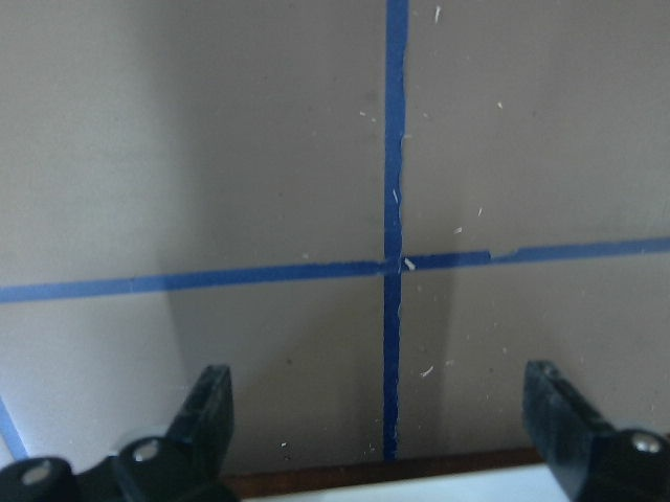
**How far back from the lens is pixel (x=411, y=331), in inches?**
Approximately 11.5 in.

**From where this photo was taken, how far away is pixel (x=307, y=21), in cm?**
Roughly 21.4 cm.

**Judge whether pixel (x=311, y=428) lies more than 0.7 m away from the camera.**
no

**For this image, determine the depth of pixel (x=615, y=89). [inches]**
Roughly 9.4 in from the viewpoint.

